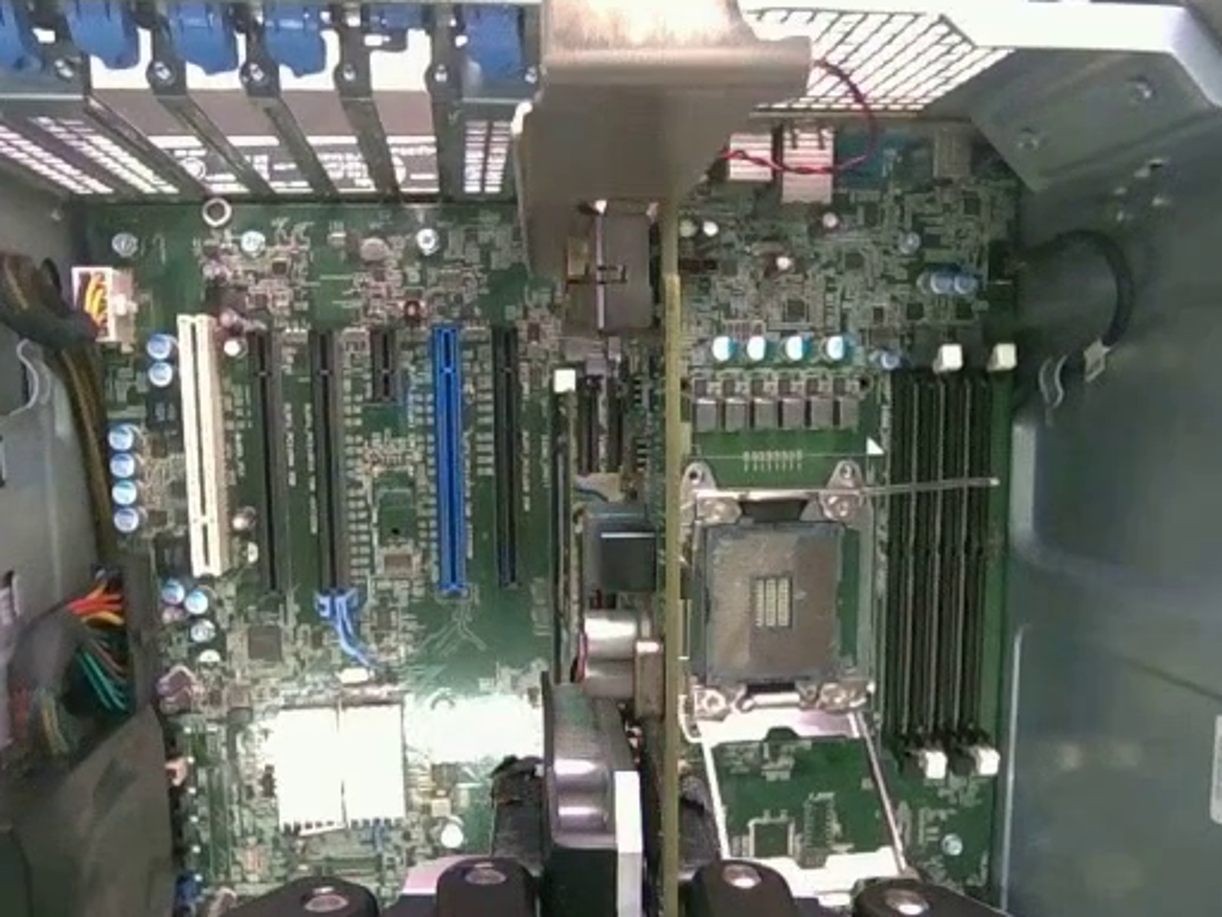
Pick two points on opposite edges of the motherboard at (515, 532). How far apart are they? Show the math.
Actual span ≈ 31.5 cm
Endpoints: (124, 549), (1001, 511)
Apparent span = sqrt((1001 - 124)^2 + (549 - 511)^2) = 878 px
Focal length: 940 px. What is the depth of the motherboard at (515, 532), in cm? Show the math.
Distance from the camera = focal length * actual span / apparent span = 940 * 31.5 / 878 = 33.7 cm
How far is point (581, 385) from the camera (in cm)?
32.1
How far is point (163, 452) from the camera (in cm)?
31.7
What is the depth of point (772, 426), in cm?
33.5
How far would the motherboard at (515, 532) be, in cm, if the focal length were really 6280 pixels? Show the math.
Distance from the camera = focal length * actual span / apparent span = 6280 * 31.5 / 878 = 225.3 cm
